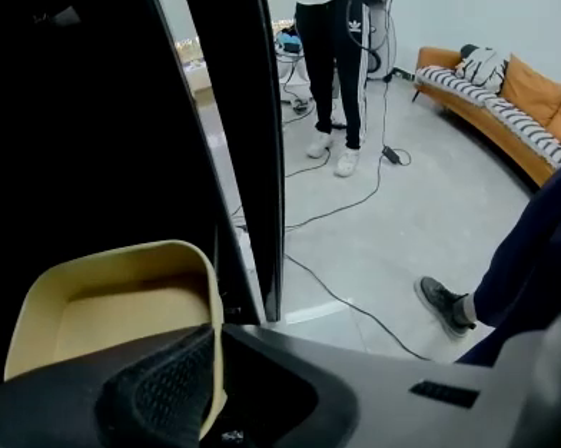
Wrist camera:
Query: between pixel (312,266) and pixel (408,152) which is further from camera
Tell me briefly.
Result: pixel (408,152)
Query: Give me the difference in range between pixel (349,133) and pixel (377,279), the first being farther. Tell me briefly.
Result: 33.6 centimeters.
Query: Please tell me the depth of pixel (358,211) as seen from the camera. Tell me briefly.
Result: It's about 109.0 centimeters away.
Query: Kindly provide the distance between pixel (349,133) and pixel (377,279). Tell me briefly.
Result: ~79.5 centimeters
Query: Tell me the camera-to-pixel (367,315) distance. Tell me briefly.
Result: I'd say 79.0 centimeters.
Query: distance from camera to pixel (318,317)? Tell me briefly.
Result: The camera is 79.0 centimeters from pixel (318,317).
